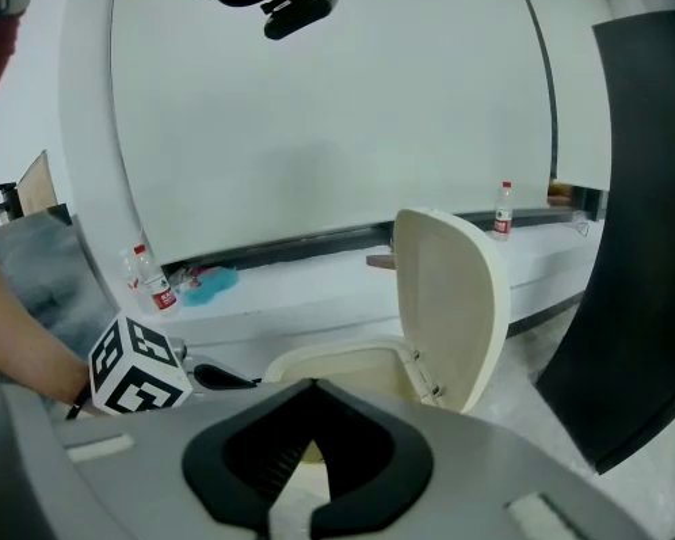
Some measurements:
Q1. Say how far pixel <206, 205> is from pixel <351, 263>.
1: 11.5 in
2: 33.6 in
3: 57.6 in
4: 19.7 in
A1. 4: 19.7 in

Q2. Tell me if pixel <351, 263> is nearer to the camera than 42 in.
1: Yes
2: No
A2. 1: Yes

Q3. From this vantage point, how far off is pixel <206, 205>?
1: 21.5 in
2: 10.5 in
A3. 1: 21.5 in

